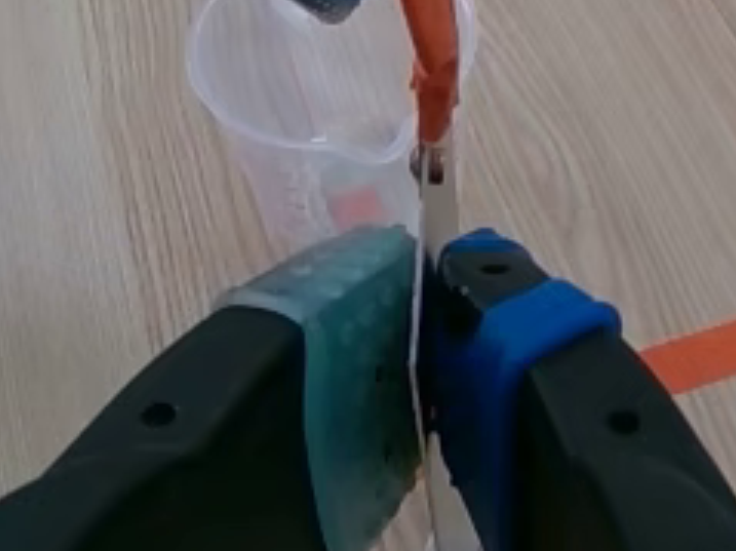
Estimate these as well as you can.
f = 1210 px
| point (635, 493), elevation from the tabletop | 297 millimeters. |
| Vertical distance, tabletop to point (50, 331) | 0 millimeters. |
